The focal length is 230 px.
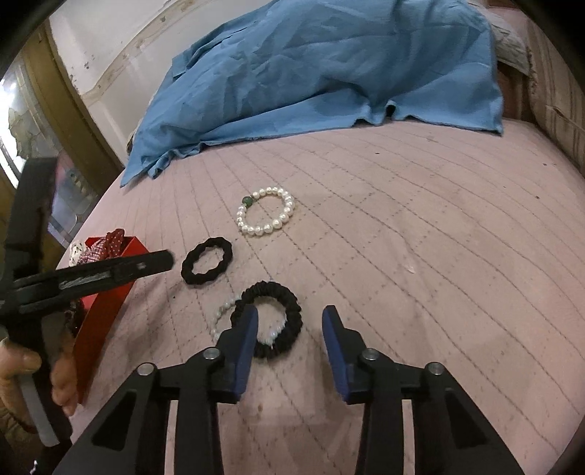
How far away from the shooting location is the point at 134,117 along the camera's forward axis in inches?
31.46

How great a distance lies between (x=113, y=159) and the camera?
905 mm

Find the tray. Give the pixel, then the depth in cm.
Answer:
[106,311], 19.2 cm

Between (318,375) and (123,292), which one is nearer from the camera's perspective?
(318,375)

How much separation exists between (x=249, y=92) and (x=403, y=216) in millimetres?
385

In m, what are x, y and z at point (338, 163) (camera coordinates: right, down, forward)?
(0.059, -0.105, 0.249)

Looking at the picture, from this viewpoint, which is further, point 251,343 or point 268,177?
point 268,177

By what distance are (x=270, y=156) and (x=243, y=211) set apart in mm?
125

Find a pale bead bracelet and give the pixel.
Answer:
[221,314]

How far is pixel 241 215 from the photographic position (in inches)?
9.33

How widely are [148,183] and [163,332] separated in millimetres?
440

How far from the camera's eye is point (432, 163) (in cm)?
20.2

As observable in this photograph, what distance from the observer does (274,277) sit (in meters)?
0.18

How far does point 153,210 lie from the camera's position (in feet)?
1.13

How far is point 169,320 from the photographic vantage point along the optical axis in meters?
0.18

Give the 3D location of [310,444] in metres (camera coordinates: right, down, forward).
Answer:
(0.012, 0.109, 0.092)

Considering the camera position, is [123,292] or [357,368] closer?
[357,368]

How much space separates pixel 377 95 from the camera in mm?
311

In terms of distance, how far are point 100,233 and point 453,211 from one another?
64.0 cm
